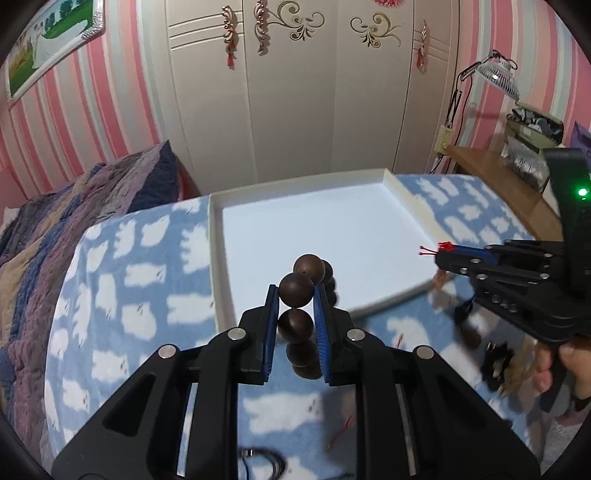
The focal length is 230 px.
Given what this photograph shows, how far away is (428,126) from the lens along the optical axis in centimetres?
107.2

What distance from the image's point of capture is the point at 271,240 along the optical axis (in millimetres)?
325

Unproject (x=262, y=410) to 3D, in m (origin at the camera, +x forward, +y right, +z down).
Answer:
(0.175, -0.032, 0.172)

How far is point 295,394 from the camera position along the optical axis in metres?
0.19

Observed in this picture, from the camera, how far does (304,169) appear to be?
1.17 m

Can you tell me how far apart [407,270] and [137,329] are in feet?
1.22

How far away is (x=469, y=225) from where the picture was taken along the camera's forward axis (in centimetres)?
34.7

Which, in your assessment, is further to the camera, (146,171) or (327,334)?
(146,171)

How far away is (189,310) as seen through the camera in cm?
24.7

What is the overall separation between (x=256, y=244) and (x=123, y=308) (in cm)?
21.8

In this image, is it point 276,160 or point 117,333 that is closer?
point 117,333

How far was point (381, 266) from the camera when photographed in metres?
0.30

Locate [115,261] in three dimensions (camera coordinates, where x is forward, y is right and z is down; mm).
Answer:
(287, -293, 43)

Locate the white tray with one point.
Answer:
[216, 236]

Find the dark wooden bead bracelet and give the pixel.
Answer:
[300,291]

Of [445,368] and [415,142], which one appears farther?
[415,142]

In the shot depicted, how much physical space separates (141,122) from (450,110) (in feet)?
6.34

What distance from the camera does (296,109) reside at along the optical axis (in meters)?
0.93

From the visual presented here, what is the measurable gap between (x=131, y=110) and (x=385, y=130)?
1.67 meters
